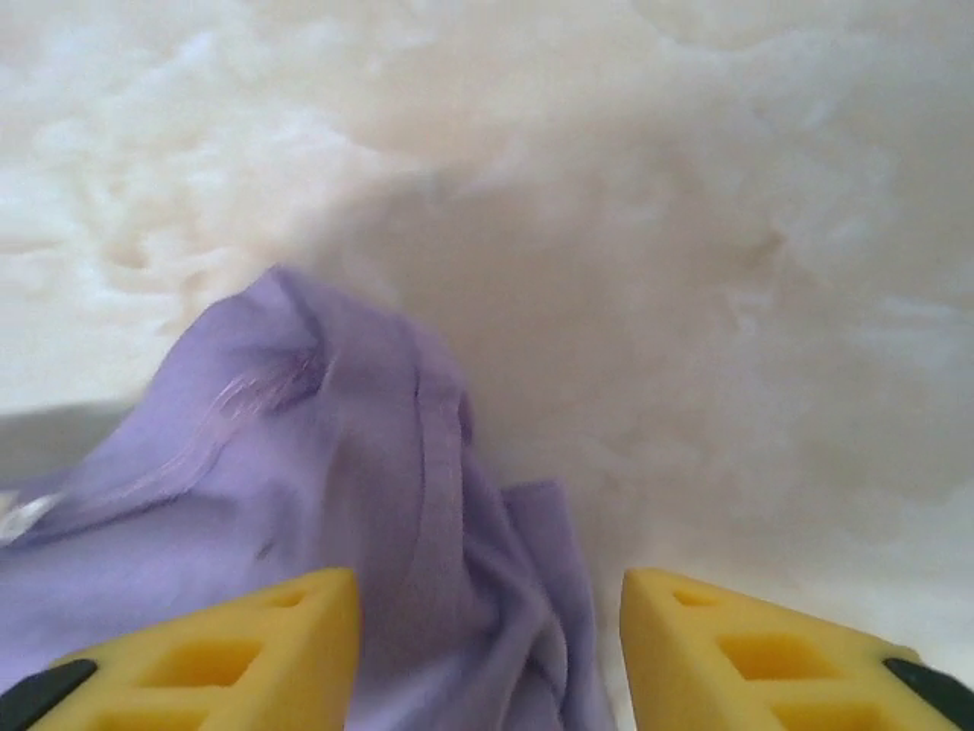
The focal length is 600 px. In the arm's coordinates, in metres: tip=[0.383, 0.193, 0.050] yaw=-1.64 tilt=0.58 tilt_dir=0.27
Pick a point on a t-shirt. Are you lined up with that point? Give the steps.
T-shirt: pixel (381, 457)
Going straight down, the gripper lands at: (517, 561)
Offset right in the image ≈ -0.026 m
Offset up in the image ≈ 0.021 m
Image right, in the arm's axes = (cos(yaw), sin(yaw)) = (cos(-1.64), sin(-1.64)) = (-0.069, -0.998)
Image up, in the arm's axes = (-sin(yaw), cos(yaw)) = (0.998, -0.069)
Move = offset right × image right + offset up × image up = -0.026 × (-0.069, -0.998) + 0.021 × (0.998, -0.069) = (0.023, 0.024) m
Target = tip + move = (0.383, 0.193) + (0.023, 0.024) = (0.406, 0.217) m
Length of the move = √(0.023² + 0.024²) = 0.033 m
Lined up (within 0.02 m)? 0.033 ≥ 0.02, so no
